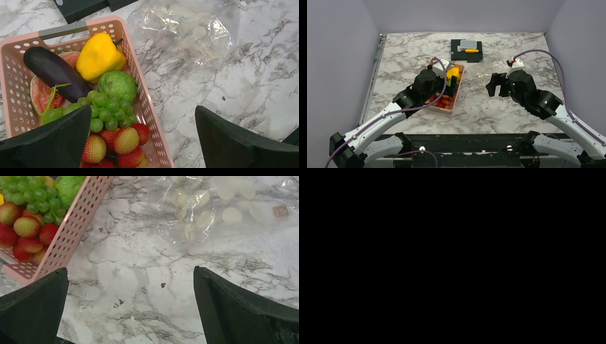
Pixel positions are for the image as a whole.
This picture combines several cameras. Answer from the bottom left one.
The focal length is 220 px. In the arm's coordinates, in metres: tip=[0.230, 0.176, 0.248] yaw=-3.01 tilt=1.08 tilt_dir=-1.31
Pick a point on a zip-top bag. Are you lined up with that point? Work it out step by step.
Zip-top bag: pixel (224, 179)
Going straight down, the gripper lands at: (169, 282)
Offset right in the image: about 0.098 m
Offset up in the image: about 0.172 m
Image right, in the arm's axes = (cos(yaw), sin(yaw)) = (cos(-3.01), sin(-3.01)) = (-0.991, -0.131)
Image up, in the arm's axes = (-sin(yaw), cos(yaw)) = (0.131, -0.991)
Move = offset right * image right + offset up * image up = 0.098 * (-0.991, -0.131) + 0.172 * (0.131, -0.991) = (-0.075, -0.183) m
New position = tip + move = (0.230, 0.176) + (-0.075, -0.183) = (0.155, -0.007) m
Length of the move = sqrt((-0.075)^2 + (-0.183)^2) = 0.198 m
Lined up (within 0.02 m)? 0.198 >= 0.02, so no
